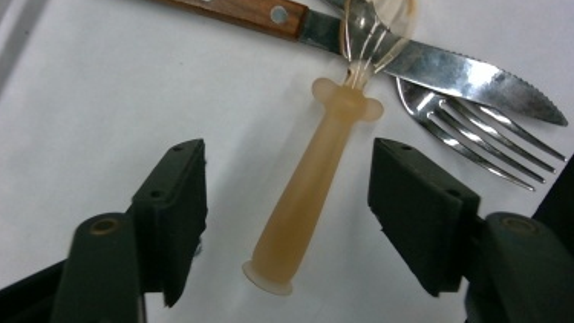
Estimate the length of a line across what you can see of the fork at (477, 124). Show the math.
Actual span ≈ 2.1 cm
Edge pixels: (460, 154), (488, 108)
Apparent span = sqrt((488 - 460)^2 + (154 - 108)^2) = 54 px
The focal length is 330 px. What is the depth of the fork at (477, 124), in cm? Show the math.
Distance from the camera = focal length * actual span / apparent span = 330 * 2.1 / 54 = 12.8 cm
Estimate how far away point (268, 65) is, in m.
0.132
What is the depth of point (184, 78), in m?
0.132
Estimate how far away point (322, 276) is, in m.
0.134
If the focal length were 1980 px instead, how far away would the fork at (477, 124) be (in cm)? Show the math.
Distance from the camera = focal length * actual span / apparent span = 1980 * 2.1 / 54 = 77.0 cm
